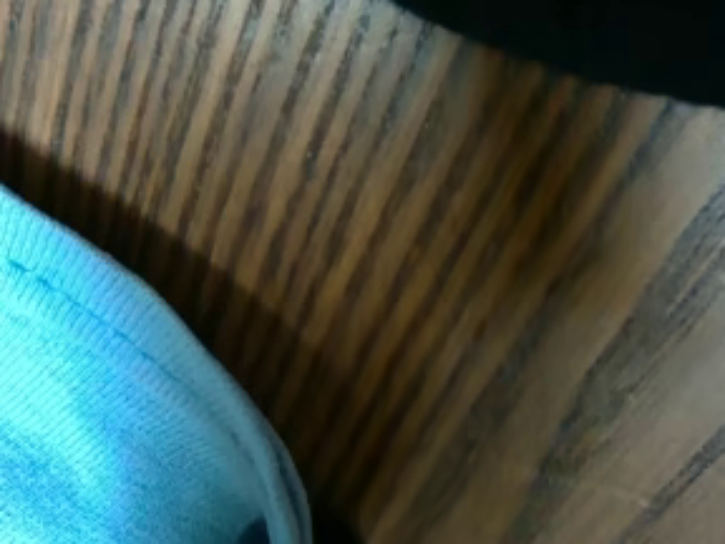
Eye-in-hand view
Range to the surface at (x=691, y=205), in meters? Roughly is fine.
~0.07 m.

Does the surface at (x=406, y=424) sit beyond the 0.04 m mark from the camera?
Yes.

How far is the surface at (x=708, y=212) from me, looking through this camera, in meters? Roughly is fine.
~0.07 m.

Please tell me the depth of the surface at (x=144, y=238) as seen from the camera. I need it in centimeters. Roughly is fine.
~8 cm.

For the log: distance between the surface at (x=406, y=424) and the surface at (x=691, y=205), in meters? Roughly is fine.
~0.03 m.

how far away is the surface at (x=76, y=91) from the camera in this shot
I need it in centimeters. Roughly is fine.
~7 cm.

